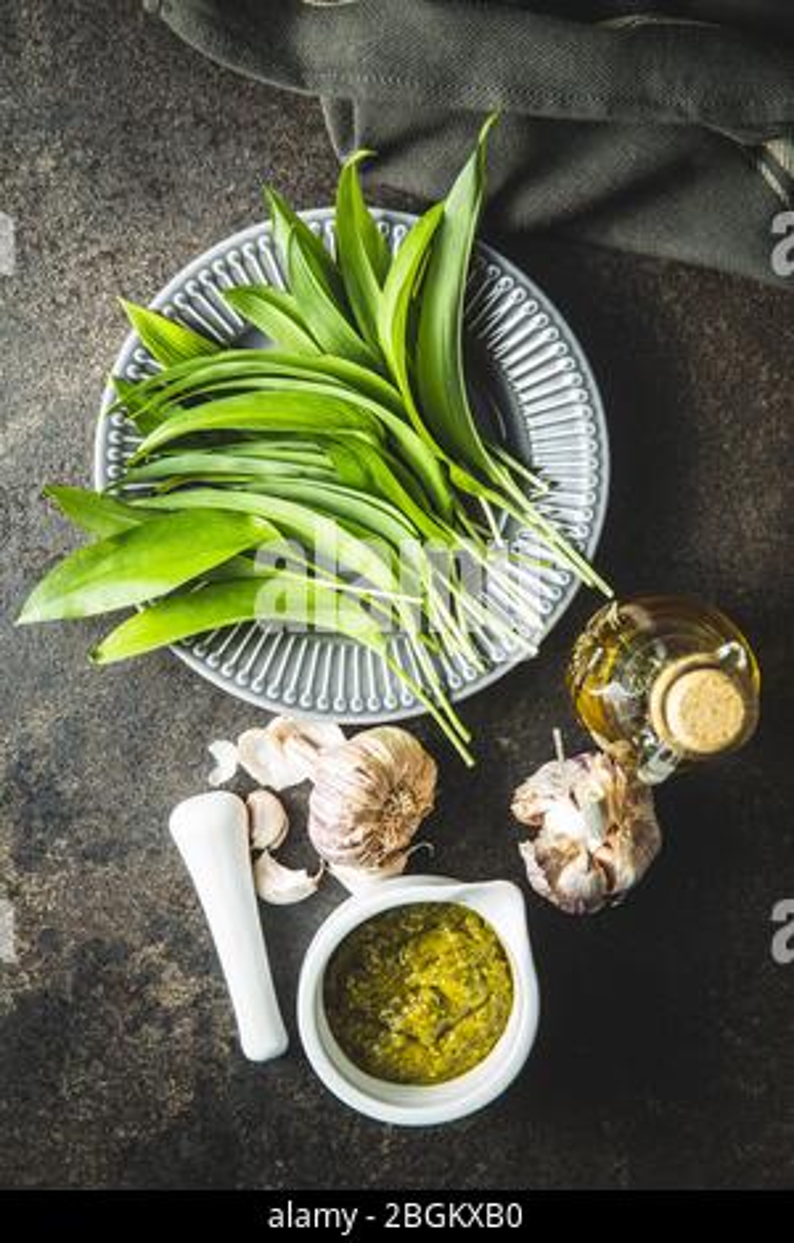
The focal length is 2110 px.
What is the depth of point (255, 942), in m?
0.920
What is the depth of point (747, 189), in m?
0.906
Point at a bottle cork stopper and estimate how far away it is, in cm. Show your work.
Location: (697, 707)
Edges: (662, 673), (734, 744)
Apparent size = √((734 − 662)² + (744 − 673)²) = 101 px
True size ≈ 3.9 cm
Depth = focal length × true size / apparent size = 2110 × 3.9 / 101 = 81.5 cm
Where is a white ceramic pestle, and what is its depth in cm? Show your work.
Location: (231, 913)
Edges: (202, 794), (268, 1059)
Apparent size = √((268 − 202)² + (1059 − 794)²) = 273 px
True size ≈ 11.9 cm
Depth = focal length × true size / apparent size = 2110 × 11.9 / 273 = 92.0 cm
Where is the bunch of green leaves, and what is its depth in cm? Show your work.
Location: (318, 461)
Edges: (107, 662), (488, 122)
Apparent size = √((488 − 107)² + (662 − 122)²) = 661 px
True size ≈ 27.3 cm
Depth = focal length × true size / apparent size = 2110 × 27.3 / 661 = 87.1 cm
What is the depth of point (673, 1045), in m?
0.959
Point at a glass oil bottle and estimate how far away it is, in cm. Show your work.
Location: (665, 683)
Edges: (575, 649), (755, 715)
Apparent size = √((755 − 575)² + (715 − 649)²) = 192 px
True size ≈ 7.9 cm
Depth = focal length × true size / apparent size = 2110 × 7.9 / 192 = 86.8 cm
